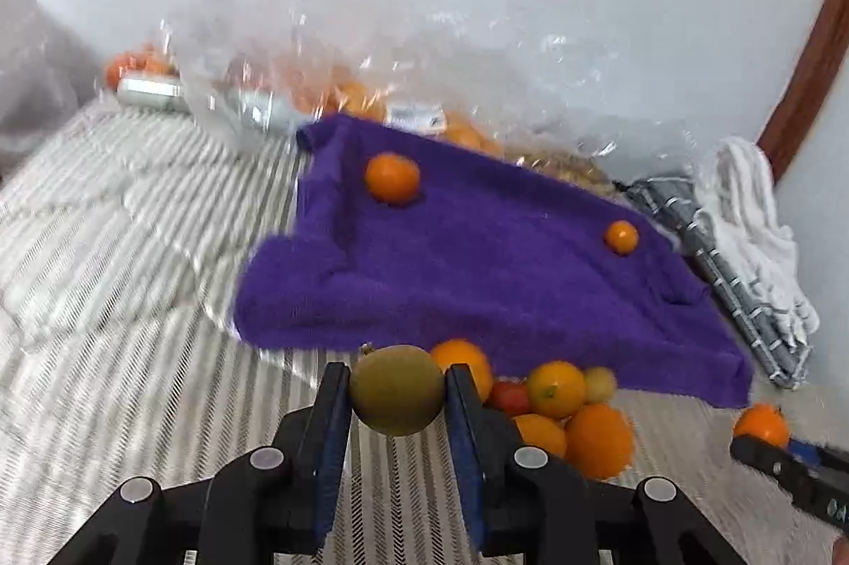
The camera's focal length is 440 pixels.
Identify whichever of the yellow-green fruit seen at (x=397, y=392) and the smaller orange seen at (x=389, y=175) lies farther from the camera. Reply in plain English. Between the yellow-green fruit seen at (x=397, y=392) and the smaller orange seen at (x=389, y=175), the more distant from the lens is the smaller orange.
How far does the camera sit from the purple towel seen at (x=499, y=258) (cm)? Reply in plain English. Looking through the camera, the purple towel seen at (x=499, y=258) is about 31.0cm away.
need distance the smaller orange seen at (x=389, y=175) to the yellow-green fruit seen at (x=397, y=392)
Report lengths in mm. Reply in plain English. The segment joining the smaller orange seen at (x=389, y=175) and the yellow-green fruit seen at (x=397, y=392) has a length of 216mm.
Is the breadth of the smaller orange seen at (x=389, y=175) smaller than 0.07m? yep
